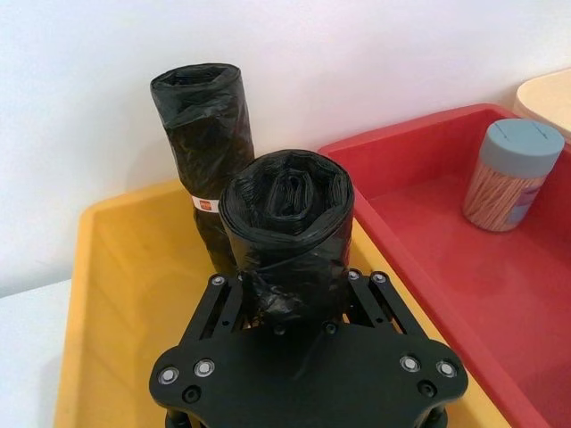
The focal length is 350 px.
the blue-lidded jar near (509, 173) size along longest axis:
9.2 cm
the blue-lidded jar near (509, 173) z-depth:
25.6 cm
